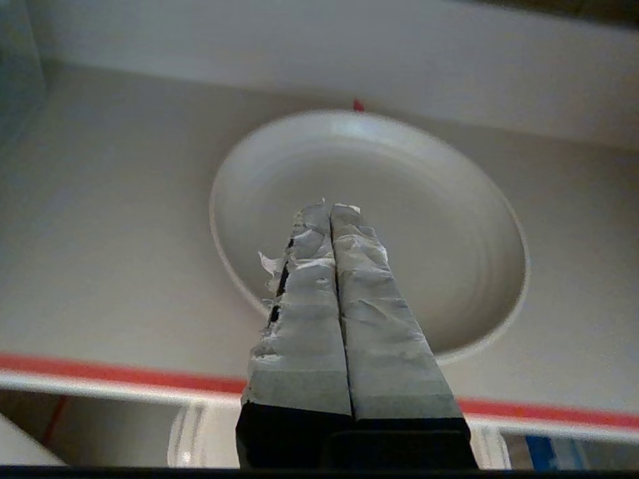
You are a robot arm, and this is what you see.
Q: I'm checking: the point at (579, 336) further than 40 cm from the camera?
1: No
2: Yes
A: 1: No
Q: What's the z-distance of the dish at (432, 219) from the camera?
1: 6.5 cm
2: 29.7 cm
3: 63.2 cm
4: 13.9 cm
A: 2: 29.7 cm
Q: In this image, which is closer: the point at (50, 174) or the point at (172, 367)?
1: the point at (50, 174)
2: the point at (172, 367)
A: 2: the point at (172, 367)
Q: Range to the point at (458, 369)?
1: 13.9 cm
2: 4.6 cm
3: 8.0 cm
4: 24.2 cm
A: 4: 24.2 cm
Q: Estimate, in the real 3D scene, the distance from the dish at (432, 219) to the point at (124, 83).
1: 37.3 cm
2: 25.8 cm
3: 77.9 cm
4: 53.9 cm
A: 2: 25.8 cm
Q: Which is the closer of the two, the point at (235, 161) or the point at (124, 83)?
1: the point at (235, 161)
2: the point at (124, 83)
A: 1: the point at (235, 161)
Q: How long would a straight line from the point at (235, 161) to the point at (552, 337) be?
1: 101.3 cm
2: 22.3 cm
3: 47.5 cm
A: 2: 22.3 cm
